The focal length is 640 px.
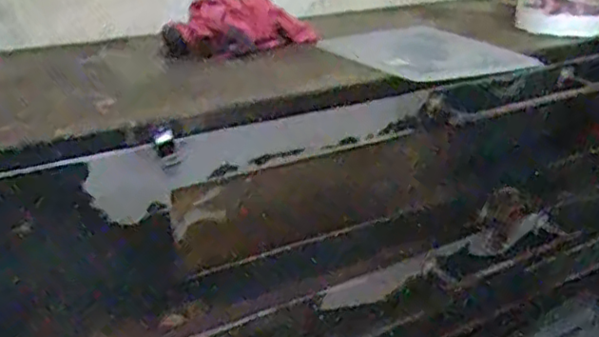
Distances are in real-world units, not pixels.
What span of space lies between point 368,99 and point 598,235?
873 mm

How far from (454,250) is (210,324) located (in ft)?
1.763

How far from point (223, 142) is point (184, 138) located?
66 millimetres

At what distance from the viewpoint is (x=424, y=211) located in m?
1.206

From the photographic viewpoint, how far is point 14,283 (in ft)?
2.797

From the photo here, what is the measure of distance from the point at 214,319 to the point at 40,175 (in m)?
0.408

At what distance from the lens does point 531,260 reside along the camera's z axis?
1484 millimetres

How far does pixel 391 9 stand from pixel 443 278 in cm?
71.4

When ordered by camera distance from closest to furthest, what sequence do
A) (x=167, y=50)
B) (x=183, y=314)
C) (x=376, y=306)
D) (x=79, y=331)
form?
(x=79, y=331) → (x=183, y=314) → (x=167, y=50) → (x=376, y=306)

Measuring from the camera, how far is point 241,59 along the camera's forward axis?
125.0 cm

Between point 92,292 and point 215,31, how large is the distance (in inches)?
21.14

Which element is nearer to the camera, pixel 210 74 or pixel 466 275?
pixel 210 74

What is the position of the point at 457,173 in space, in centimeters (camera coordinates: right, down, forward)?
(30.6, 1.0, 123.1)

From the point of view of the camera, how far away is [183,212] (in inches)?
37.80

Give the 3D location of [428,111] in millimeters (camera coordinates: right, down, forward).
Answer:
(229, -101, 1132)

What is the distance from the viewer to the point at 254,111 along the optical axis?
983mm

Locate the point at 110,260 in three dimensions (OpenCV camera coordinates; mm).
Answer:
(-267, 130, 916)

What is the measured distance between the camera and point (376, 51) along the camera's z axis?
64.32 inches

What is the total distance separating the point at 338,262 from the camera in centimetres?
119.5

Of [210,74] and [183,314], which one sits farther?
[210,74]

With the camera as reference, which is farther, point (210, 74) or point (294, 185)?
point (210, 74)

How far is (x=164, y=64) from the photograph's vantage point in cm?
116.7

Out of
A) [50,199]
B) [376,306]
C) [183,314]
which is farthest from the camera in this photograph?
[376,306]
